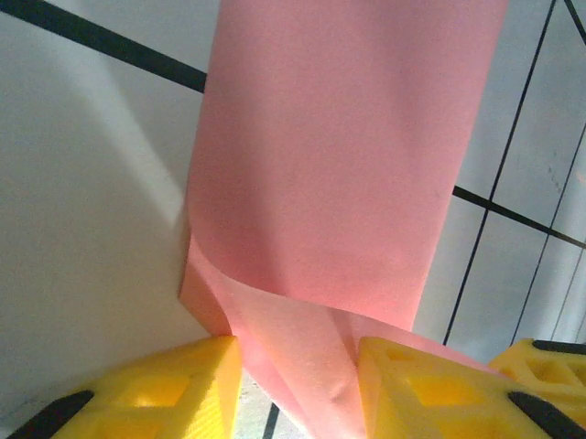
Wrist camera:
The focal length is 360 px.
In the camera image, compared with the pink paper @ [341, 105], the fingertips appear lower.
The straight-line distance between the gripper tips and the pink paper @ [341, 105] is 0.066m.
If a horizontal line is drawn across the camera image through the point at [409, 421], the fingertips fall above it.
